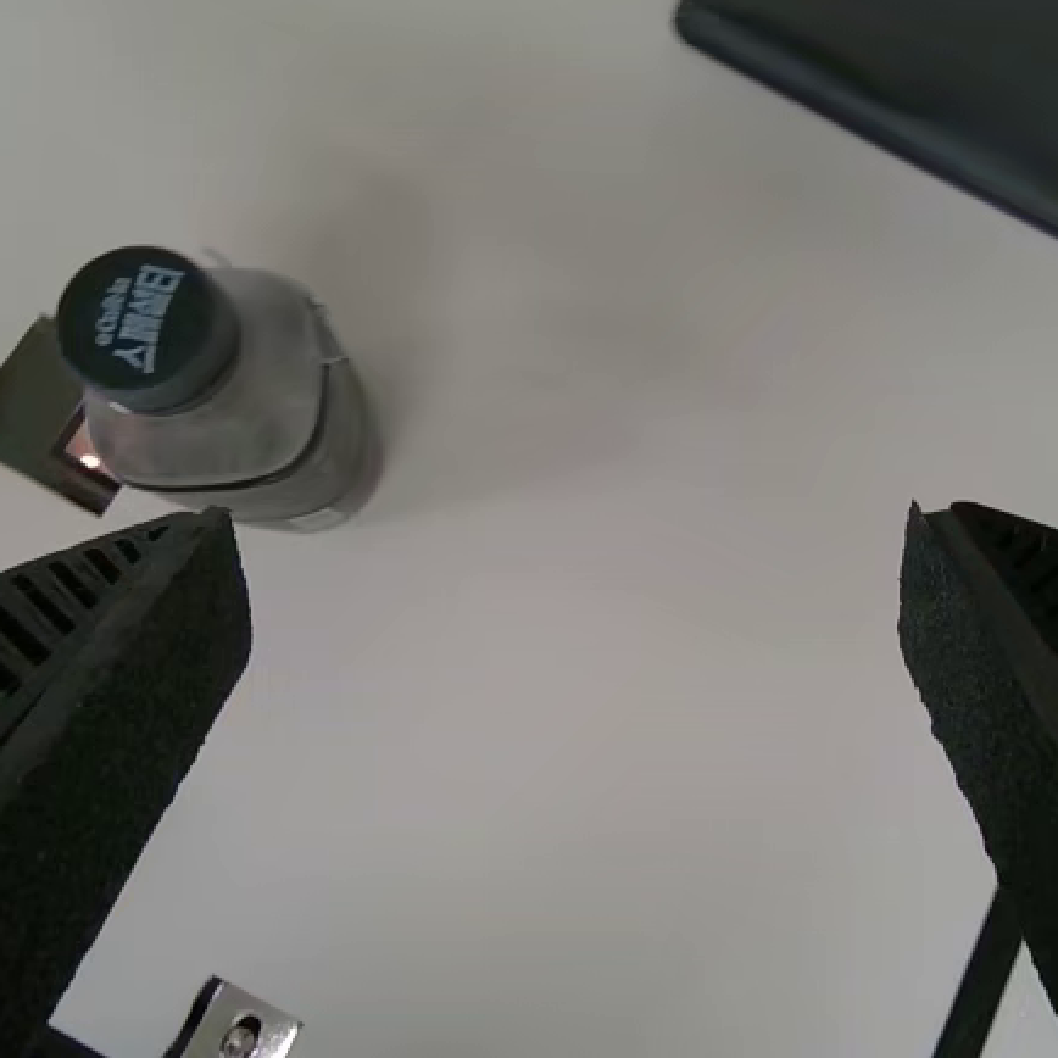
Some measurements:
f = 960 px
Operator: I need the width of the black cap at column 145, row 325. In mm, please.
Robot: ~41 millimetres
